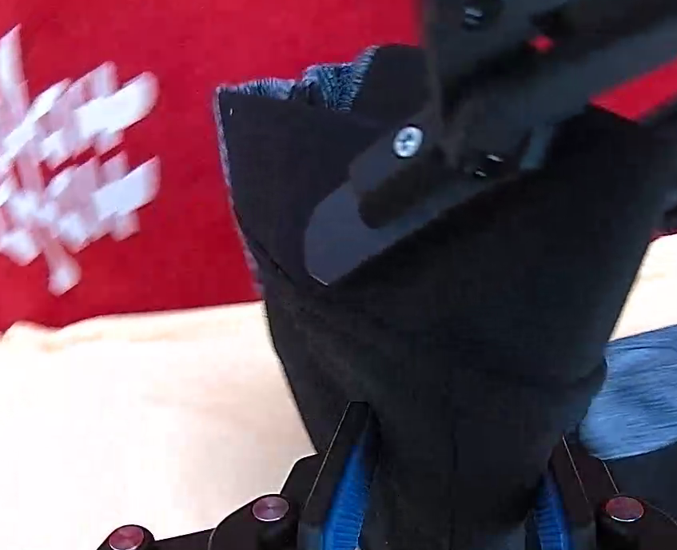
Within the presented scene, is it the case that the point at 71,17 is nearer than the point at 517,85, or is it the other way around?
the point at 517,85

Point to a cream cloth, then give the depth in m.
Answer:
(113, 422), 0.335 m

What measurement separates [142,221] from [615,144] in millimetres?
343

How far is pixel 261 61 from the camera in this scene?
0.957 ft

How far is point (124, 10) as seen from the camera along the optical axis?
0.27 metres

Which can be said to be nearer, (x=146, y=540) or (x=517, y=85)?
(x=517, y=85)

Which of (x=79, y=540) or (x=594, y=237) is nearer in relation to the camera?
(x=594, y=237)

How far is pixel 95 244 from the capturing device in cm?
36.0

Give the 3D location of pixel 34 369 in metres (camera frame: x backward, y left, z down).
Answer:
(-0.380, 0.280, 0.080)

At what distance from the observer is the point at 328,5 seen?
273 mm

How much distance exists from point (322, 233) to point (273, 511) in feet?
0.17

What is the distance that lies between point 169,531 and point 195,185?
0.23 m

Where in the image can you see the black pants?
(472, 350)

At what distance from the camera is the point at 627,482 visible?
0.21m

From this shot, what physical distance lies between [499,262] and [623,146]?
0.094 feet

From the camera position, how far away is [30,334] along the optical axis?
39.0cm

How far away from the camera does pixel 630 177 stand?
6.2cm

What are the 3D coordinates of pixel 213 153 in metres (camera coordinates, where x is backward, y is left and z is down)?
(-0.320, 0.086, -0.080)

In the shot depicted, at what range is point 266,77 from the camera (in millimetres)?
296
